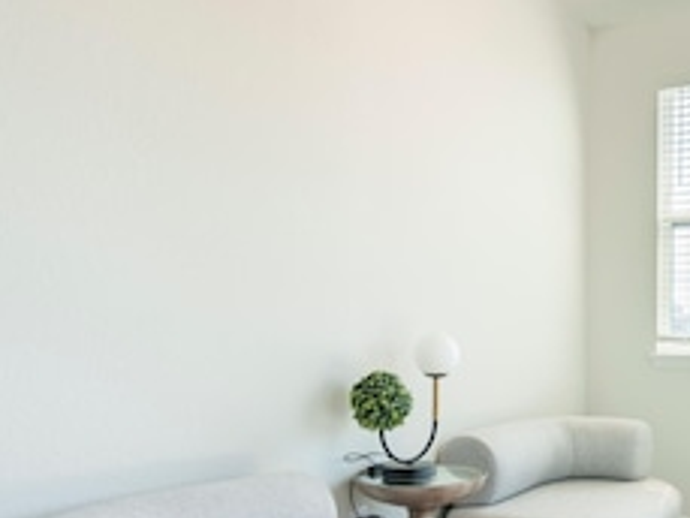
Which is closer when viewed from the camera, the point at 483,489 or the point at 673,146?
the point at 483,489

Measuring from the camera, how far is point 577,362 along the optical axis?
11.4 ft

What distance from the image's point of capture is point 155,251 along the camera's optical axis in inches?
76.8

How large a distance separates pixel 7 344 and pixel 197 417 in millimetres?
464

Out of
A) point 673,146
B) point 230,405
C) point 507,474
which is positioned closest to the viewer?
point 230,405

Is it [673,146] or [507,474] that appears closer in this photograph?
[507,474]

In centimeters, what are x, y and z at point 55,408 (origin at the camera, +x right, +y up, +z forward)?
(-58, -34, 175)

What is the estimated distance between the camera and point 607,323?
352 centimetres

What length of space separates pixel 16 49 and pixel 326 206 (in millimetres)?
862

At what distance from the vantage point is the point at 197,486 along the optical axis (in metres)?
1.80

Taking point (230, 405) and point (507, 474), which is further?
point (507, 474)

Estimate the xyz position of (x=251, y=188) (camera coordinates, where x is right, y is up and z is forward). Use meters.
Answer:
(-0.21, 0.18, 2.16)

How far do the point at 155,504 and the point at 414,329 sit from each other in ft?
3.87

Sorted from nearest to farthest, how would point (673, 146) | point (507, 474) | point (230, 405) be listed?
1. point (230, 405)
2. point (507, 474)
3. point (673, 146)

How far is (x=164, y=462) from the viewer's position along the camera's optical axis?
1902 mm

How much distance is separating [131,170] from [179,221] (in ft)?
0.52

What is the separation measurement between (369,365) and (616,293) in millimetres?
1759

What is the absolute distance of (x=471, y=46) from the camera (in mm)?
3004

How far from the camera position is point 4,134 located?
1759 millimetres

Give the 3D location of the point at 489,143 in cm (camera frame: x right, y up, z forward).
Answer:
(67, 51, 306)

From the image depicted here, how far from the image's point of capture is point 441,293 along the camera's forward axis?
2.73 meters

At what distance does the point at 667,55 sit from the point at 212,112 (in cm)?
256

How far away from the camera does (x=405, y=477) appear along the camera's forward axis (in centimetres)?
216
